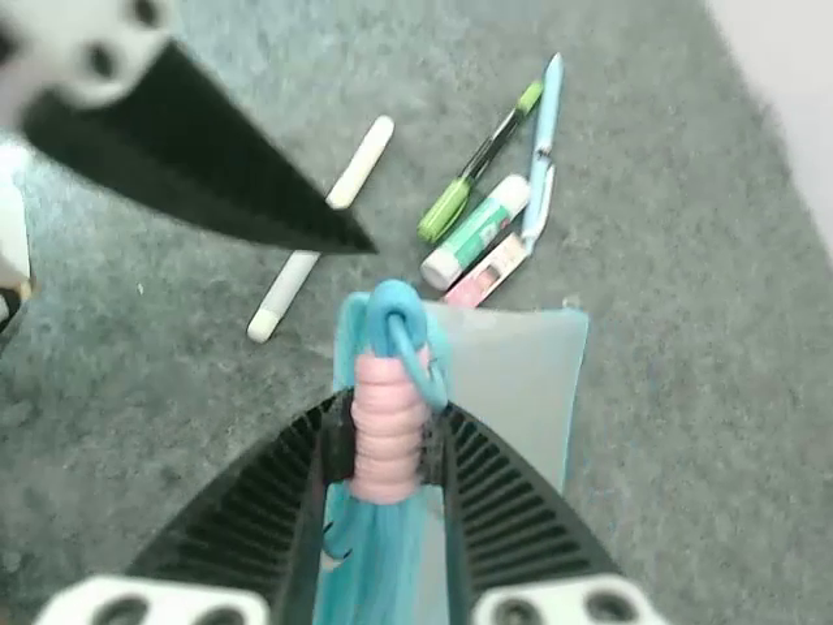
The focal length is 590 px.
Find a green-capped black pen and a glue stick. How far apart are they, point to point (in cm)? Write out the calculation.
Green-capped black pen: pixel (447, 208), depth ≈ 32.6 cm
Glue stick: pixel (508, 201), depth ≈ 33.7 cm
Gap across the image ≈ 3.6 cm
Depth gap = 33.7 − 32.6 = 1.1 cm
Distance = √(gap across the image² + depth gap²) = √(3.6² + 1.1²) = 3.8 cm
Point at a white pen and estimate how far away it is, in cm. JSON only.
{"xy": [300, 266], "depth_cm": 30.0}
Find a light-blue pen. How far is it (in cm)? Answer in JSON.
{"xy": [542, 176], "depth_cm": 35.6}
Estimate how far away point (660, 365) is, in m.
0.365
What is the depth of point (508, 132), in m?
0.360
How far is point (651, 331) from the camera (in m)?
0.367
